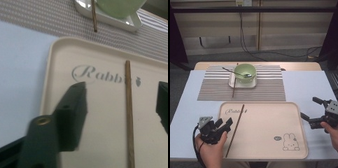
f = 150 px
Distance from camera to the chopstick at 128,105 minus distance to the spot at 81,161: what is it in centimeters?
Approx. 5 cm
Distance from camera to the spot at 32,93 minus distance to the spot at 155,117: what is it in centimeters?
Approx. -3 cm
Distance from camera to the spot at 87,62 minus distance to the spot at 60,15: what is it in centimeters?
Approx. -6 cm
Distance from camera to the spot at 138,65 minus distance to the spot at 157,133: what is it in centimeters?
Approx. 7 cm
